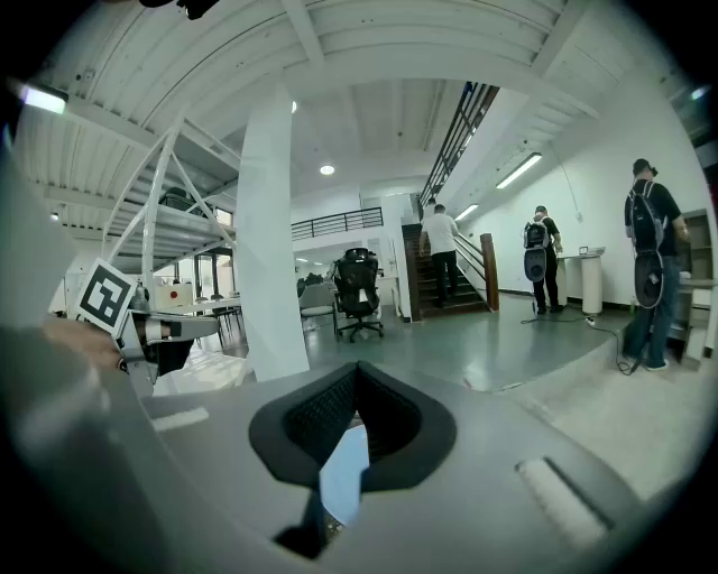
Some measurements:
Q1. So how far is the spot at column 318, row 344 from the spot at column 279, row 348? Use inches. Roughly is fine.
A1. about 55 in

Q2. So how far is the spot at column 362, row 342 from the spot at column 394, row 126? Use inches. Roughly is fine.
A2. about 256 in

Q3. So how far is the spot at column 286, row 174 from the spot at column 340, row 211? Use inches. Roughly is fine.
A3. about 235 in

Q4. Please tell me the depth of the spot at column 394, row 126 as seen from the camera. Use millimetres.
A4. about 4498 mm

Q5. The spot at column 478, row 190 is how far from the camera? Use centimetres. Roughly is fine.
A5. about 319 cm

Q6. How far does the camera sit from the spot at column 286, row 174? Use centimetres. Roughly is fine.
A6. about 95 cm

